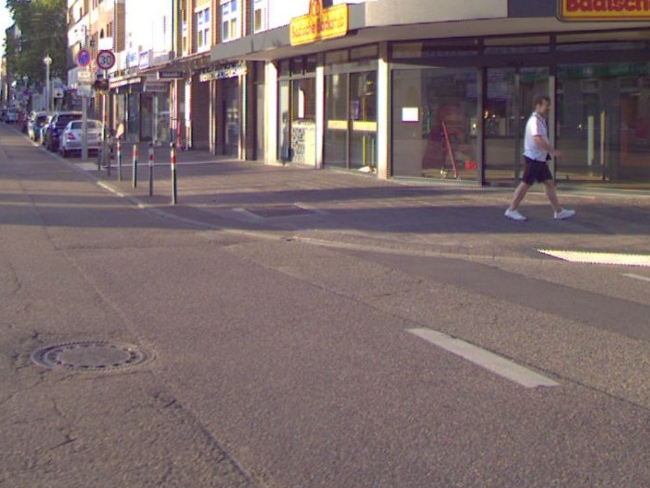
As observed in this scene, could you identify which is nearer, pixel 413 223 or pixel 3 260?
pixel 3 260

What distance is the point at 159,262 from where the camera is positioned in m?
9.17

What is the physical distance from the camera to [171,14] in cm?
3708

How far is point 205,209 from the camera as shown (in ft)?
46.8

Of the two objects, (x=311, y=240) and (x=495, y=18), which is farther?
(x=495, y=18)

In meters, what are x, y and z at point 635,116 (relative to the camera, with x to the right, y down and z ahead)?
(6.42, -2.60, 19.79)

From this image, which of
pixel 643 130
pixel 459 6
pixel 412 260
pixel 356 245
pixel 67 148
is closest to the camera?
pixel 412 260

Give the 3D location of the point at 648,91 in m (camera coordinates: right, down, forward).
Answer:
(7.01, -3.24, 20.67)

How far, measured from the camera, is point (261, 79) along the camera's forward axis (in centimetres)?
2726

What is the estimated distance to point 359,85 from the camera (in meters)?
24.0

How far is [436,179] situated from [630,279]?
8576mm

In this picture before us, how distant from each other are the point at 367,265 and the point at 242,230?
3.06 meters

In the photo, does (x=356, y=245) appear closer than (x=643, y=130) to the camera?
Yes

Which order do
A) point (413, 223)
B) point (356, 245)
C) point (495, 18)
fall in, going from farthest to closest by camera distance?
1. point (495, 18)
2. point (413, 223)
3. point (356, 245)

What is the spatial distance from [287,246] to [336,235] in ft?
3.49

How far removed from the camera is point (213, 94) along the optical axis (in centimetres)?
3140

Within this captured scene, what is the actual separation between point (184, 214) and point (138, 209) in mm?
1029

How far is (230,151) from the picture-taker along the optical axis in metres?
30.6

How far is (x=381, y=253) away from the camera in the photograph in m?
10.4

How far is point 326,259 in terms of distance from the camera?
383 inches

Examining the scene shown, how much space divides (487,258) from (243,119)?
18774 millimetres

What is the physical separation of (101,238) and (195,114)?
24236mm

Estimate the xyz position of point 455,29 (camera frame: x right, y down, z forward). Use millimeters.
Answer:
(2374, -3752, 16705)
